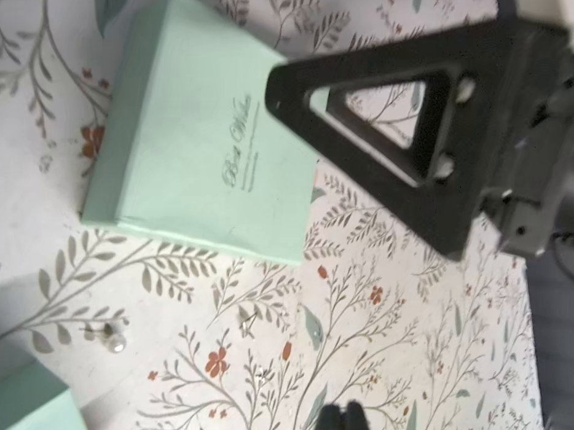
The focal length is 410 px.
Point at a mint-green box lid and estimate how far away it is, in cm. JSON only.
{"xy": [201, 174], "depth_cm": 16.1}
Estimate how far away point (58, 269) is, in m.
0.159
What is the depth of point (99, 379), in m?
0.169
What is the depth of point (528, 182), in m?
0.129
